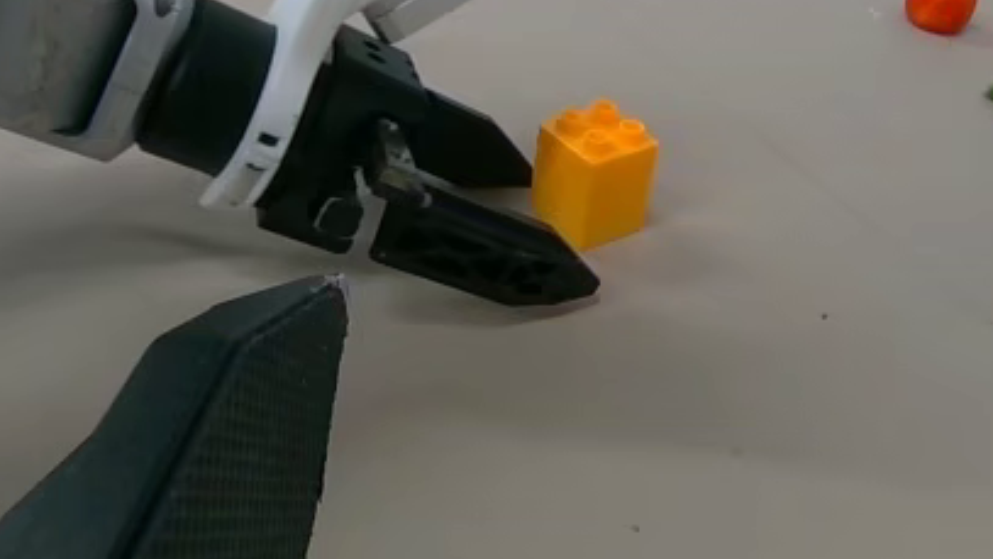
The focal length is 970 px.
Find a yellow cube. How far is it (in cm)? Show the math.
Pixel: (596, 157)
Opposite edges: (534, 166), (650, 182)
Size in the image = √((650 − 534)² + (182 − 166)²) = 117 px
Physical size ≈ 4.0 cm
Distance = focal length × physical size / size in the image = 970 × 4.0 / 117 = 33.2 cm
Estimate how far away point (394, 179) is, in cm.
26.7
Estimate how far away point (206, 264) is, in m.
0.30
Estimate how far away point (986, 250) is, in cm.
37.5
